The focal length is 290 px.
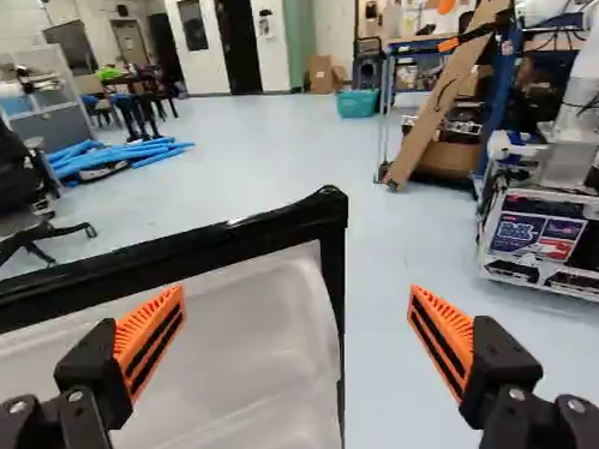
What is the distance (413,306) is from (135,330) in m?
0.152

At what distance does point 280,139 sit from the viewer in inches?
133.47

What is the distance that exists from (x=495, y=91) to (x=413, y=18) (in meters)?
3.644

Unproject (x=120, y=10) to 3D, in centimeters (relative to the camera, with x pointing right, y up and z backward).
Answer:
(-434.4, 520.3, -686.0)

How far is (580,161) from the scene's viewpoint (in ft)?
3.399

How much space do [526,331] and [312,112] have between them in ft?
13.688

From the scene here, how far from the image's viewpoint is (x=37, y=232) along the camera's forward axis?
1.619 m

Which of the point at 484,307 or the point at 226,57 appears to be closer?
the point at 484,307

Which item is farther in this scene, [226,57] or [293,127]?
[226,57]

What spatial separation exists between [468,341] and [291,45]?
664.8 centimetres

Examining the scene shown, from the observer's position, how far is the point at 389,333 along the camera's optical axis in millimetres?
1057

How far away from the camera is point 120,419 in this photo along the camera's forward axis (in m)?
0.116

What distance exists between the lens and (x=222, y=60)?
20.998 ft

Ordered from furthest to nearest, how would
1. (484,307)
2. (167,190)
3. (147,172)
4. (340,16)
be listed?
1. (340,16)
2. (147,172)
3. (167,190)
4. (484,307)

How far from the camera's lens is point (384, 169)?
2.237 metres

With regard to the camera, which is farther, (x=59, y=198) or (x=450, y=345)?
(x=59, y=198)

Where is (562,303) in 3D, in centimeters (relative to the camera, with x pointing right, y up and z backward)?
(103.3, -31.0, -112.4)

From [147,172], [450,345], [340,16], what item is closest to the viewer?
[450,345]

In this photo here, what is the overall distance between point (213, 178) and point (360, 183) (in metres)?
1.265

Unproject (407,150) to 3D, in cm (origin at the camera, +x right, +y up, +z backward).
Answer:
(71.4, 48.7, -192.1)

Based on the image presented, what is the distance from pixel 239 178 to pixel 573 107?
6.797ft

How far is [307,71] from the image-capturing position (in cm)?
615.7

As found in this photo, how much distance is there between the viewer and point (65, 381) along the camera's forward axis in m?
0.100
